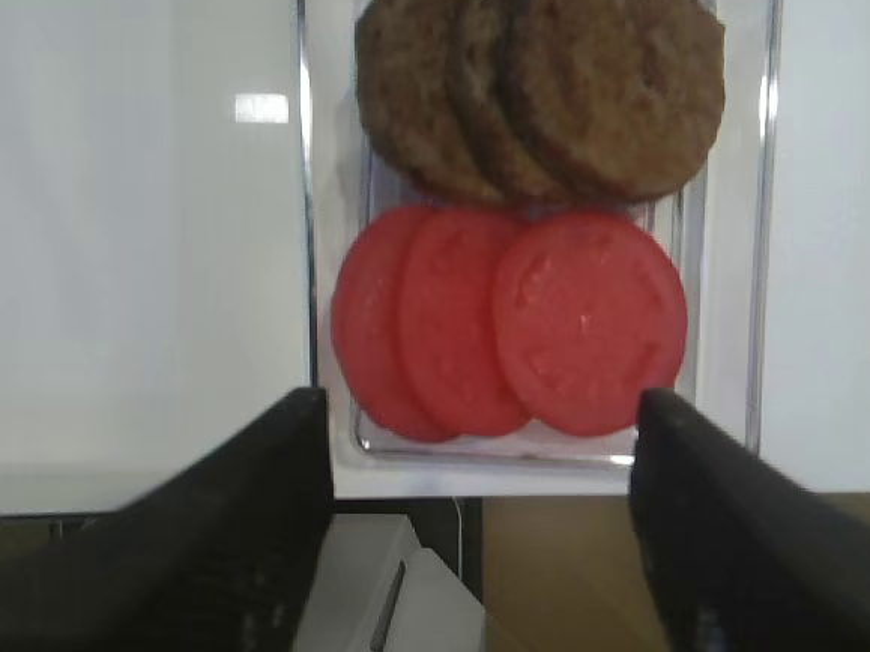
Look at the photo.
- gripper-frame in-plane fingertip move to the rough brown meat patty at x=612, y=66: 1.6 inches right, 1.9 inches up.
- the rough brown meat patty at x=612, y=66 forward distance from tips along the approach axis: 5.5 inches.
